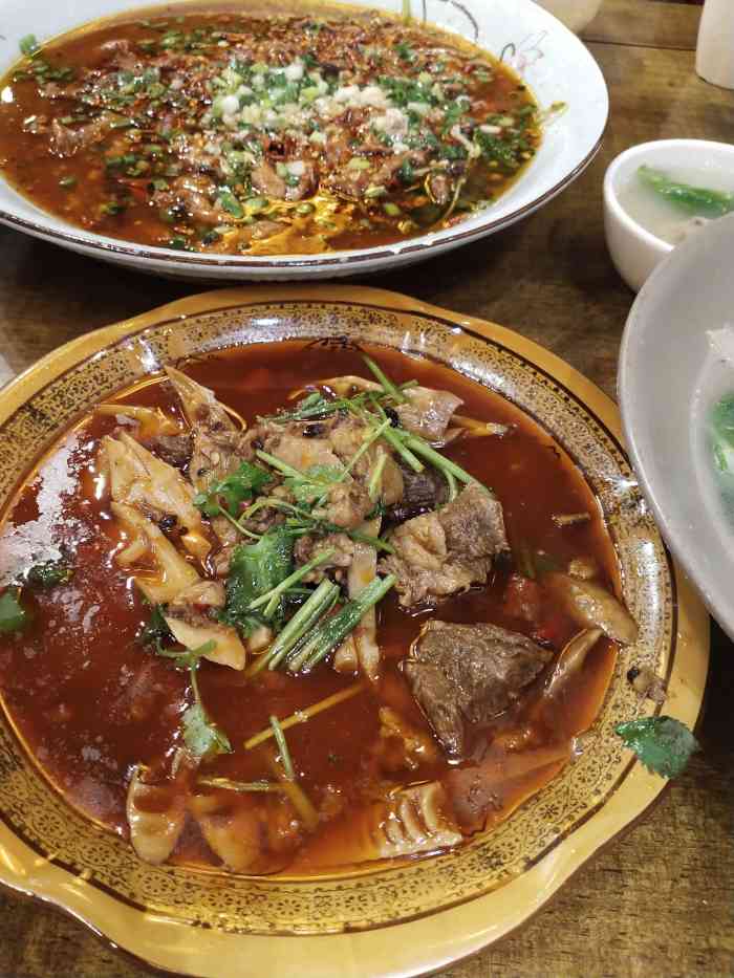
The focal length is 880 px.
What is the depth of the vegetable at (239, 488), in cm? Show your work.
Opposite edges: (205, 515), (267, 467)
Actual size ≈ 2.8 cm
Size in pixels = √((267 − 205)² + (515 − 467)²) = 78 px
Depth = focal length × actual size ÷ size in pixels = 880 × 2.8 ÷ 78 = 31.6 cm
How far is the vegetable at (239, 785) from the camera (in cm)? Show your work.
Opposite edges: (198, 782), (280, 788)
Actual size ≈ 2.6 cm
Size in pixels = √((280 − 198)² + (788 − 782)²) = 82 px
Depth = focal length × actual size ÷ size in pixels = 880 × 2.6 ÷ 82 = 27.9 cm
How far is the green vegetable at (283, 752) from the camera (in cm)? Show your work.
Opposite edges: (272, 715), (292, 781)
Actual size ≈ 2.2 cm
Size in pixels = √((292 − 272)² + (781 − 715)²) = 69 px
Depth = focal length × actual size ÷ size in pixels = 880 × 2.2 ÷ 69 = 28.1 cm
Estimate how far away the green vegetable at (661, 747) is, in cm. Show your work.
Opposite edges: (626, 722), (676, 776)
Actual size ≈ 2.3 cm
Size in pixels = √((676 − 626)² + (776 − 722)²) = 74 px
Depth = focal length × actual size ÷ size in pixels = 880 × 2.3 ÷ 74 = 27.4 cm
